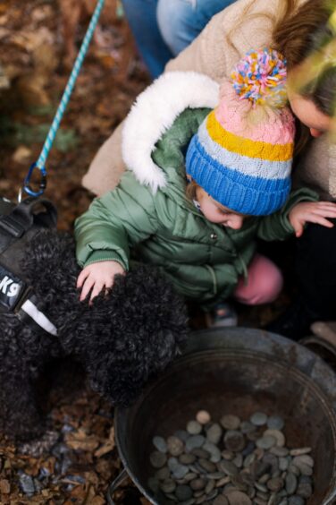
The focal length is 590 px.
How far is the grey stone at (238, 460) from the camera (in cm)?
167.3
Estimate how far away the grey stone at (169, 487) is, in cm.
159.6
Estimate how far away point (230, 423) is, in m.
1.779
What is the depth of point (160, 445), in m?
1.704
